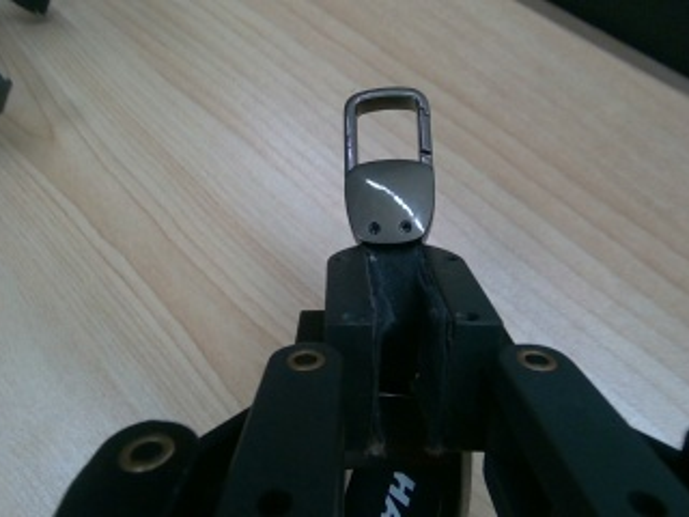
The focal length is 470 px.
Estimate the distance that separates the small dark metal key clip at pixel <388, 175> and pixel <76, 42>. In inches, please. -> approximately 8.1 in
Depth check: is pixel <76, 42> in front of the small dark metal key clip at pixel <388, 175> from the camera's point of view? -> no
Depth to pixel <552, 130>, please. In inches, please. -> approximately 7.3 in
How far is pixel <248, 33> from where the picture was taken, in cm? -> approximately 21.6 cm
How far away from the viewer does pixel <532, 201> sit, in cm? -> approximately 17.6 cm
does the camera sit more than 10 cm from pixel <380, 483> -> no
